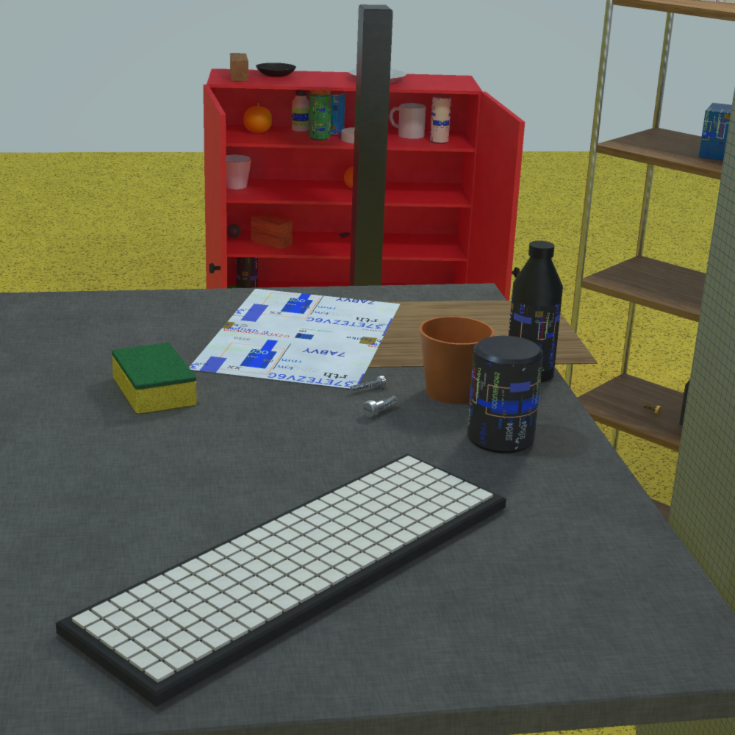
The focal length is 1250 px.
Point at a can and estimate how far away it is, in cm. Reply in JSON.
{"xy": [504, 393], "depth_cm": 131.9}
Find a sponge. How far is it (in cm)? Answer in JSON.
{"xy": [153, 378], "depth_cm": 140.9}
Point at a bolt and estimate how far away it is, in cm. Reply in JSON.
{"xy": [378, 382], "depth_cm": 148.9}
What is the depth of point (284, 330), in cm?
164.8
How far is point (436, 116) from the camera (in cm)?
353.5
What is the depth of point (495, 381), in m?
1.317
